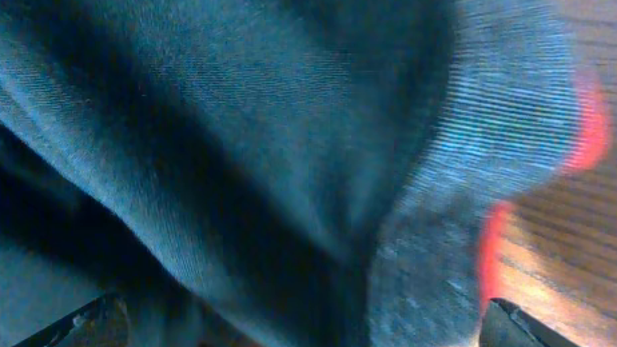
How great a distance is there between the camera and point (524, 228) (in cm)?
21.8

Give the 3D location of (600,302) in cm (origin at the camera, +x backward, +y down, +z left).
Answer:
(-18.4, 5.5, -12.4)

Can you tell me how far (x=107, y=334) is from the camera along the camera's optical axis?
87 mm

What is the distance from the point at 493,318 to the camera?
9.2 cm

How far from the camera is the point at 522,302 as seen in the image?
20.2 centimetres

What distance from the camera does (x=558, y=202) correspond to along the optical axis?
214mm

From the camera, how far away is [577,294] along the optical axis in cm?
19.0

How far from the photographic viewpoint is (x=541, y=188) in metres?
0.223

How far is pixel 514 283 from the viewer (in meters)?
0.208

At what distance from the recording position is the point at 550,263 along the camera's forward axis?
7.98 inches
